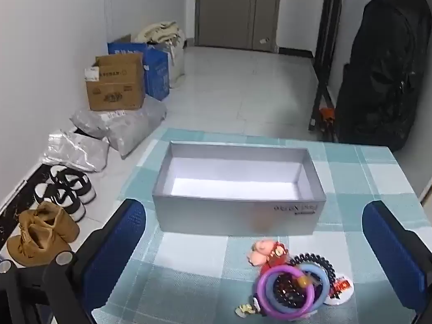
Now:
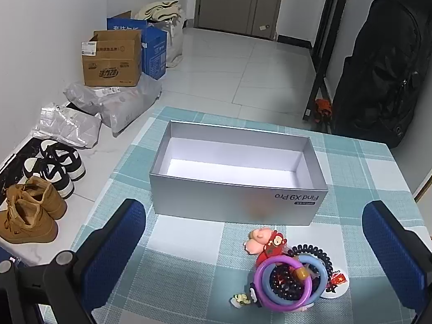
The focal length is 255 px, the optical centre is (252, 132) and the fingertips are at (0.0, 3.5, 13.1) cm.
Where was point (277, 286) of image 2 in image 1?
[281, 295]
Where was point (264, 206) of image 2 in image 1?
[265, 219]
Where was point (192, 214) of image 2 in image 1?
[197, 230]
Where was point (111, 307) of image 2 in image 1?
[121, 321]
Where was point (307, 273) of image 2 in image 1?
[309, 281]
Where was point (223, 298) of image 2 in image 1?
[228, 309]
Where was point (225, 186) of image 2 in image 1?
[226, 201]
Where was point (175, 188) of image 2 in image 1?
[179, 207]
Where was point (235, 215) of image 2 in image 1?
[238, 229]
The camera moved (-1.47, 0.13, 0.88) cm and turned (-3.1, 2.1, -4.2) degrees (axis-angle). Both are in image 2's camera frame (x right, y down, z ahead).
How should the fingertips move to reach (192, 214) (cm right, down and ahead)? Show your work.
Match in image 1: (197, 230)
Lens distortion: too large to triangulate
Depth by eye ≈ 26.0 cm
Right of the camera ≈ -6.5 cm
Down from the camera ≈ 8.9 cm
Offset = (right, down, depth) − fingertips = (-6.5, 8.9, 26.0) − (0.0, 3.5, 13.1) = (-6.5, 5.4, 12.9) cm
Between the fingers? no
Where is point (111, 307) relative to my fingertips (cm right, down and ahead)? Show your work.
Match in image 1: (121, 321)
Lens distortion: too large to triangulate
Depth by eye ≈ 16.1 cm
Right of the camera ≈ -12.6 cm
Down from the camera ≈ 15.6 cm
Offset = (right, down, depth) − fingertips = (-12.6, 15.6, 16.1) − (0.0, 3.5, 13.1) = (-12.6, 12.1, 3.0) cm
Between the fingers? no
